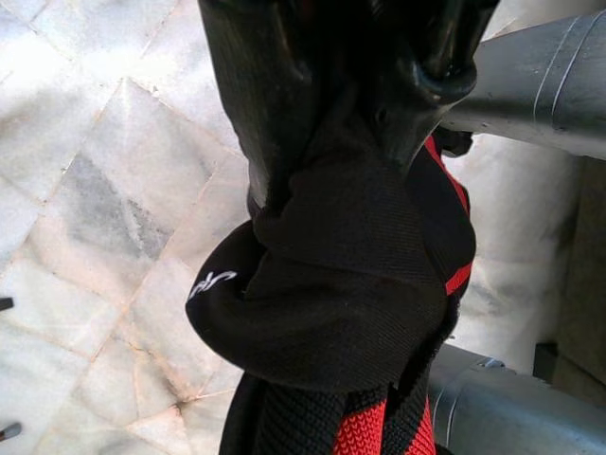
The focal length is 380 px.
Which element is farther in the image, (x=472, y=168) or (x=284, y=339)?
(x=472, y=168)

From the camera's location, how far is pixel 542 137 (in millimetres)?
278

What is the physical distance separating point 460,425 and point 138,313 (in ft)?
2.315

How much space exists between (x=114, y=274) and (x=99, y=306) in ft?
0.257

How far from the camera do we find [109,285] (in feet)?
2.605

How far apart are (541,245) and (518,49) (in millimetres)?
728

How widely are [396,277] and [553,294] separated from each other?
101.7cm

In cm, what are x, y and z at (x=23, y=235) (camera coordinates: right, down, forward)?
(-56.5, 0.4, 76.2)

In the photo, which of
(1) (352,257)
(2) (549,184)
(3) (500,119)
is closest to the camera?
(1) (352,257)

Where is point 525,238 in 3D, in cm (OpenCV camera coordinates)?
(51.2, 1.1, 86.8)

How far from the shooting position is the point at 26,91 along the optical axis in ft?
2.362

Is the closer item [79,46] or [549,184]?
[79,46]

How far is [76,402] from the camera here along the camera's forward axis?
83.4 cm

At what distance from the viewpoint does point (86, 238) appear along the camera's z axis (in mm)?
774

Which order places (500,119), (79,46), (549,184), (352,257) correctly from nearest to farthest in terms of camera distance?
(352,257) < (500,119) < (79,46) < (549,184)

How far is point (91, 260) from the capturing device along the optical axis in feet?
2.566

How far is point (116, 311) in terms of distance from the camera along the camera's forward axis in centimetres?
80.4

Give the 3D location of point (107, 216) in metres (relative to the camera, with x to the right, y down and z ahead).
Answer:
(-0.398, -0.034, 0.771)

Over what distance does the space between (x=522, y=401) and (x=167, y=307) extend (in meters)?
0.706

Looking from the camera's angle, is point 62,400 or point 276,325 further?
point 62,400

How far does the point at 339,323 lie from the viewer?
5.8 cm

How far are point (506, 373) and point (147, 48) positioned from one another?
2.561 ft

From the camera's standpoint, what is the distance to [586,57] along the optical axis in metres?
0.240
